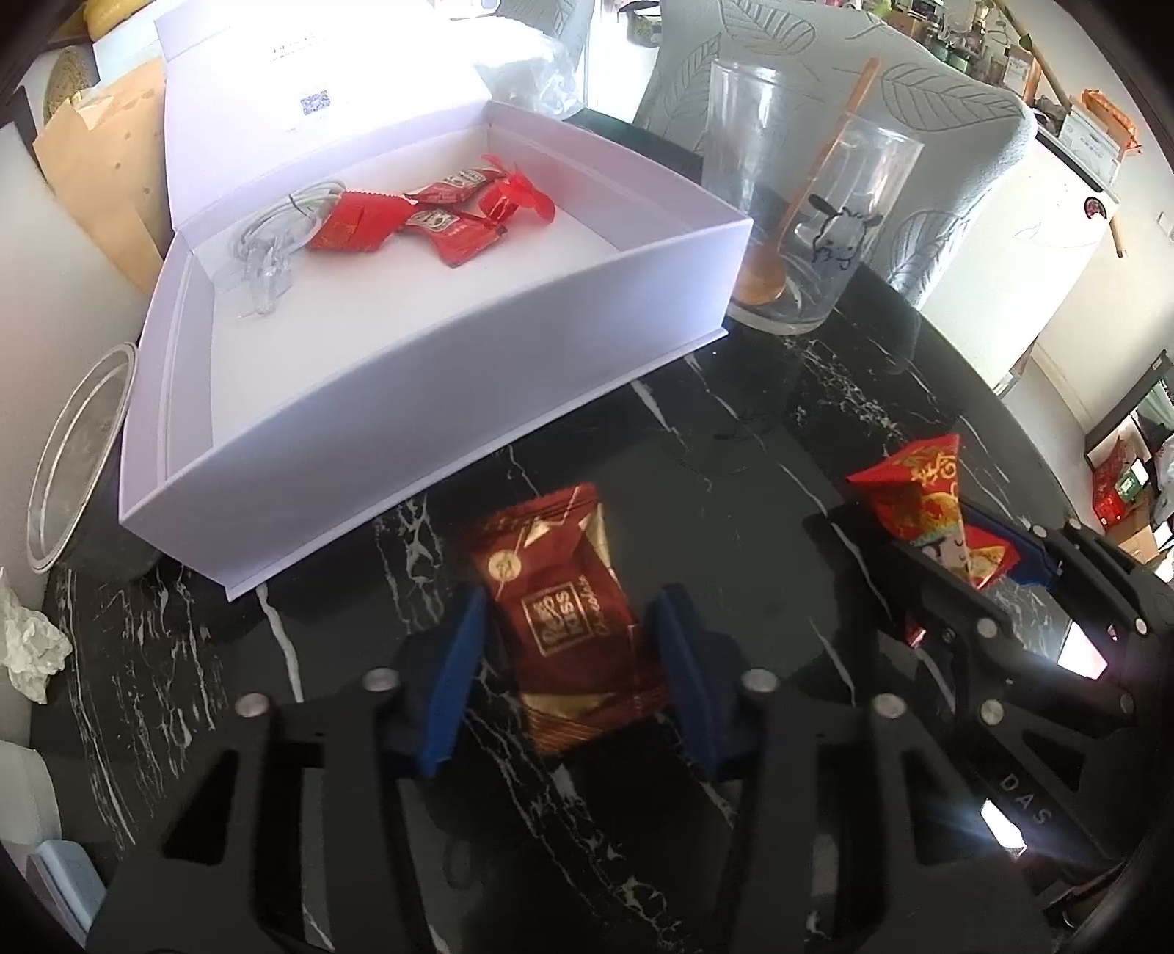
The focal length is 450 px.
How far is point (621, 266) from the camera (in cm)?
11.8
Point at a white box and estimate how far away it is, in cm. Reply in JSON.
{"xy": [266, 435], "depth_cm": 9.0}
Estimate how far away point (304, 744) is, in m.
0.059
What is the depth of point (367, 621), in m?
0.122
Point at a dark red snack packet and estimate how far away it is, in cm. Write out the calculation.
Location: (585, 664)
Edge pixels: (506, 640), (625, 598)
Size in the image = sqrt((625 - 506)^2 + (640 - 598)^2) = 126 px
Actual size ≈ 3.4 cm
Distance from the camera = focal length * actual size / size in the image = 450 * 3.4 / 126 = 12.1 cm
